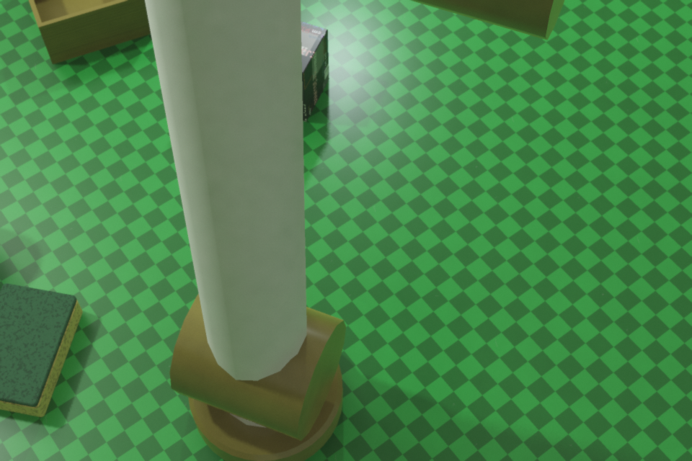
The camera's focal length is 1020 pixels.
From the look of it, the sponge near (33,345) is 0.91m from the camera.
From the look of it, point (253,416) is 0.81m from the camera.
From the look of it, point (279,447) is 0.86m from the camera.
From the look of it, point (251,249) is 0.64m from the camera.
From the look of it, point (437,267) is 0.99m from the camera.
From the look of it, point (309,103) is 1.06m from the camera.
